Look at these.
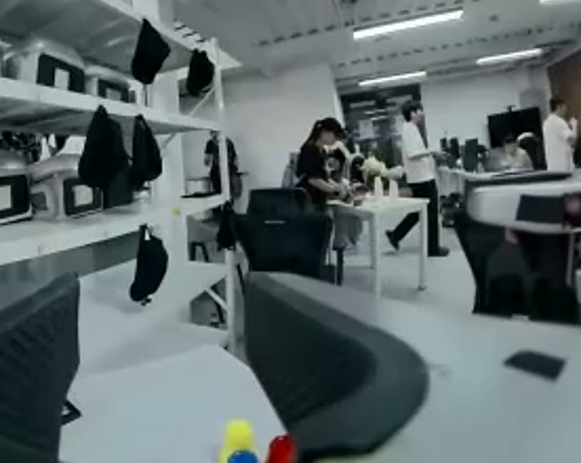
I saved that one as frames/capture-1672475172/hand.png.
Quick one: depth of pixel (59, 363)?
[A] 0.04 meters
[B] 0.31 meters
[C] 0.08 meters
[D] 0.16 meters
C
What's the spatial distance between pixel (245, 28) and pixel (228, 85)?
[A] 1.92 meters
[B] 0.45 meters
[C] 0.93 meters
A
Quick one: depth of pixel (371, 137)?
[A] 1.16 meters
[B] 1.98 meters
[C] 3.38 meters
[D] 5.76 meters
D
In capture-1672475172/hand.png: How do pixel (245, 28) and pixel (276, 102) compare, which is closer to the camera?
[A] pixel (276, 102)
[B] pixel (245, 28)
B
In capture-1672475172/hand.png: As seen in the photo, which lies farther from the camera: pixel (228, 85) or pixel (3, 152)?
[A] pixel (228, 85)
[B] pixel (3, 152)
A
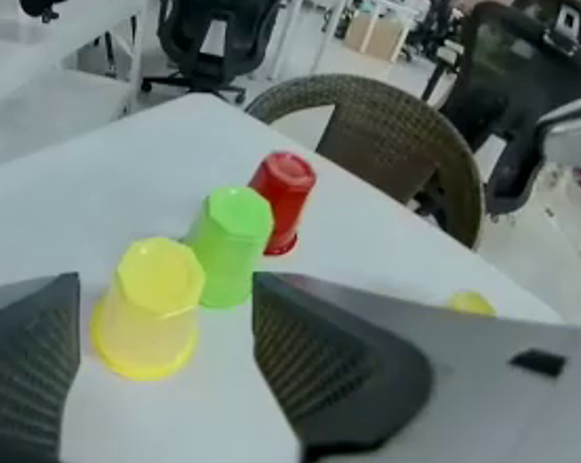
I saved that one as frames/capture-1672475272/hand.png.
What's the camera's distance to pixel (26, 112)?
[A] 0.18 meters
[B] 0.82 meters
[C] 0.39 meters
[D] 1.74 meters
B
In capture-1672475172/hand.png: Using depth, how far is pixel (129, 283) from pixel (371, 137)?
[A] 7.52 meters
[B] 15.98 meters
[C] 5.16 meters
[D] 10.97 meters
C
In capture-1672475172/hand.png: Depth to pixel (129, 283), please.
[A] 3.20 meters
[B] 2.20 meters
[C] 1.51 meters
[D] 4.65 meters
C
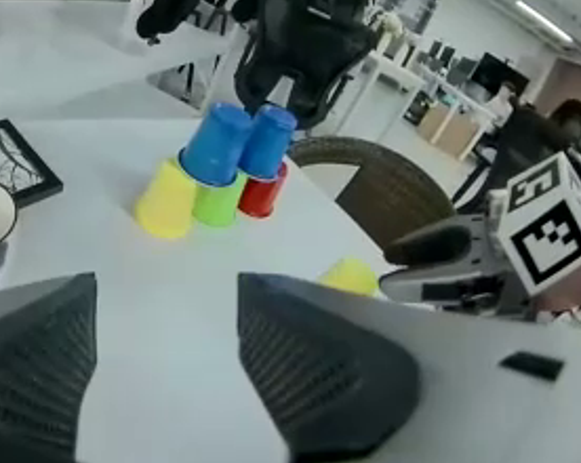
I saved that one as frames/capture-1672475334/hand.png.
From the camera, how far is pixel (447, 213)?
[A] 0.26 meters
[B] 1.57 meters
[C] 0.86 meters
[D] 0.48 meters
C
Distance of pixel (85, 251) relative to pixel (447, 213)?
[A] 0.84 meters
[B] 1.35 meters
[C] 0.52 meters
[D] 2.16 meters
A
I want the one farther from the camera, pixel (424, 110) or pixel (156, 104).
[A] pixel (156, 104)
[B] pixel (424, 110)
B
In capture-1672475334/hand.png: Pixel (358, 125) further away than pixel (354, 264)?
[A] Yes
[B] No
A
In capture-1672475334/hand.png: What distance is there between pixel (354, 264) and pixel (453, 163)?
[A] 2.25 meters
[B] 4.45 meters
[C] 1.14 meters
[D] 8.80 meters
B
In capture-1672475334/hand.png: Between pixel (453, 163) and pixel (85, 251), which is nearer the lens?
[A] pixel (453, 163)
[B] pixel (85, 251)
B
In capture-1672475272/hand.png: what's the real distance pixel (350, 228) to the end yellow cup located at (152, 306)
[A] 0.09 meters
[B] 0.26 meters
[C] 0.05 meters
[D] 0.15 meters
B
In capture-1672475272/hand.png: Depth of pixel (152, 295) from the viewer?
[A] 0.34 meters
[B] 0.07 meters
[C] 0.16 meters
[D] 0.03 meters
C
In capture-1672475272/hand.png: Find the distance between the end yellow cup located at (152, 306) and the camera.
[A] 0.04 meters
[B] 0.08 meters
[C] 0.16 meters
C
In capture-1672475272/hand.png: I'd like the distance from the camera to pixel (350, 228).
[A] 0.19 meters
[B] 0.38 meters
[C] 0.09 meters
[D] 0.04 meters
B
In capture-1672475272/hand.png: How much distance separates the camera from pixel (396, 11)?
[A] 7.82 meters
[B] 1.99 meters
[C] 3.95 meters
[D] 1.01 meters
C
